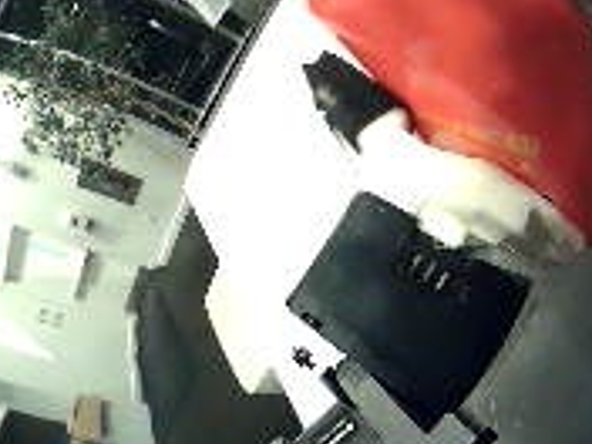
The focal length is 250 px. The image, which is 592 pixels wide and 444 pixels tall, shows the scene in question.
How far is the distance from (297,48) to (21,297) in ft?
13.322

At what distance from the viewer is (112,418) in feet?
4.987

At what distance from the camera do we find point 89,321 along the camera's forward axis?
253.9 centimetres

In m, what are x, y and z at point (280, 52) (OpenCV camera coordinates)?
(-0.021, -0.508, 0.699)

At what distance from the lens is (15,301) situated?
1.919m

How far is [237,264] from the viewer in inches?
18.27

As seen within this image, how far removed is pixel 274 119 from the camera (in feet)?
1.867

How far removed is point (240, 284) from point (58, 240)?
127.62 inches

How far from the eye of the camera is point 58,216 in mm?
2146

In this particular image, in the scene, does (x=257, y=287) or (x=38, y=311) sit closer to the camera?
(x=257, y=287)

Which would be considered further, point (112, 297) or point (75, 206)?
point (112, 297)

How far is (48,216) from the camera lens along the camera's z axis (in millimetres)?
2079

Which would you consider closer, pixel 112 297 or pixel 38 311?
pixel 38 311

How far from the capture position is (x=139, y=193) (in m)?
2.591

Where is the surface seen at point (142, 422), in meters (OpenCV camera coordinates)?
(-1.288, 1.870, 1.678)

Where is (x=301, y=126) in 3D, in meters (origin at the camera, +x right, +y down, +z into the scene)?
(0.014, -0.178, 0.473)

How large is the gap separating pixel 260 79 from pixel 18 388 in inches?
121.53

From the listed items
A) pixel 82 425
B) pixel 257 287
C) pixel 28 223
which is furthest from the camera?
pixel 28 223

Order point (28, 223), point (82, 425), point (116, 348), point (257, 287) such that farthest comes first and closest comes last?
point (116, 348) > point (28, 223) > point (82, 425) > point (257, 287)

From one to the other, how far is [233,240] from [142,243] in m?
2.914

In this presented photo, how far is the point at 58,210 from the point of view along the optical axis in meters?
2.128

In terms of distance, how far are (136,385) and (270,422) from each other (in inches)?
85.33

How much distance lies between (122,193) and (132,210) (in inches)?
10.00
